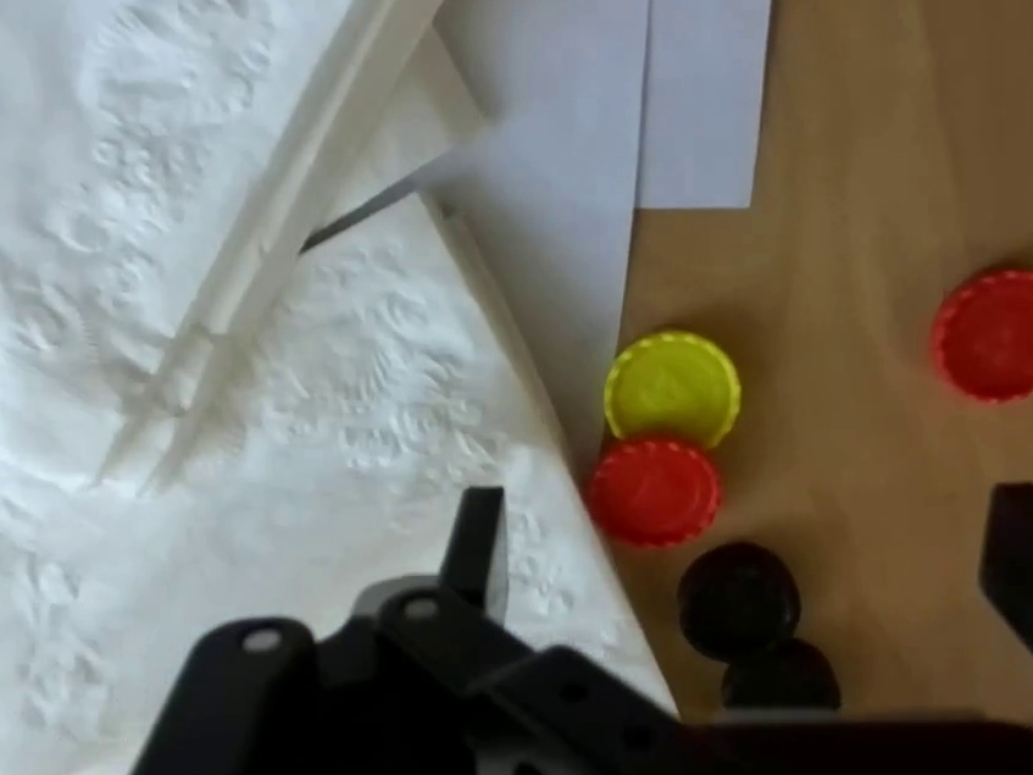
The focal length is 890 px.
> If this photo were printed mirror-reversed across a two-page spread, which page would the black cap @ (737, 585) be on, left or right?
left
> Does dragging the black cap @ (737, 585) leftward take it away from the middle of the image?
no
